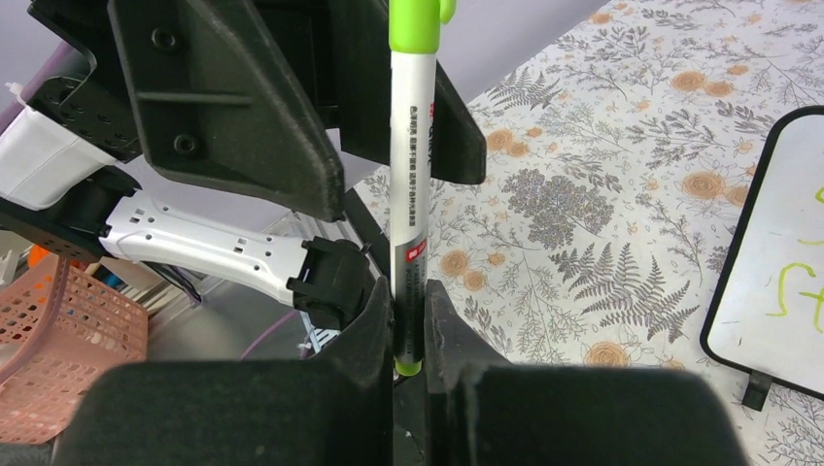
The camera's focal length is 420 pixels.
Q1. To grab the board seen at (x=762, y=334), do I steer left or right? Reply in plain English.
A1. From what I can see, right.

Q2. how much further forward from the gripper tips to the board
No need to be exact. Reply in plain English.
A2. About 0.07 m, forward only.

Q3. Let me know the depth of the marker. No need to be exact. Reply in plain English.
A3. About 0.10 m from the camera.

